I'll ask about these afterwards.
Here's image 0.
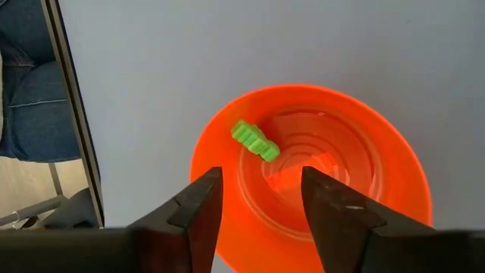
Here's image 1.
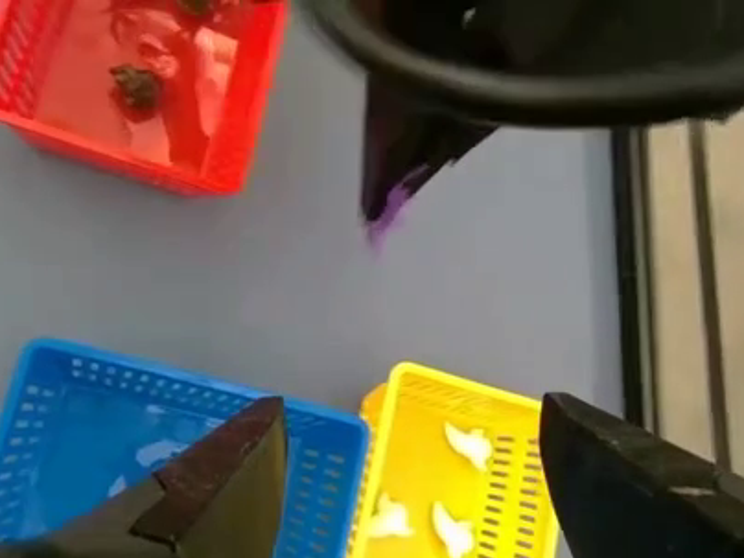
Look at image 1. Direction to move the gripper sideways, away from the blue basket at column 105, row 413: right.
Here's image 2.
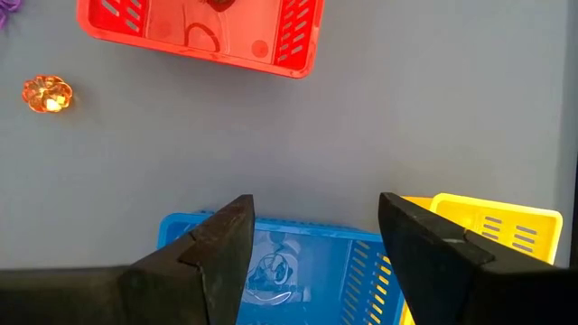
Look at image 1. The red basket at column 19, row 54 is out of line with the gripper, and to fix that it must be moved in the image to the right.
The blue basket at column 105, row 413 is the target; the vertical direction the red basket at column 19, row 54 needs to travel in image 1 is down.
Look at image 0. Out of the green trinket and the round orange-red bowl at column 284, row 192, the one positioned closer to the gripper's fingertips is the green trinket.
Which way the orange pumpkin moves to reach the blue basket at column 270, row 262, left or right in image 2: right.
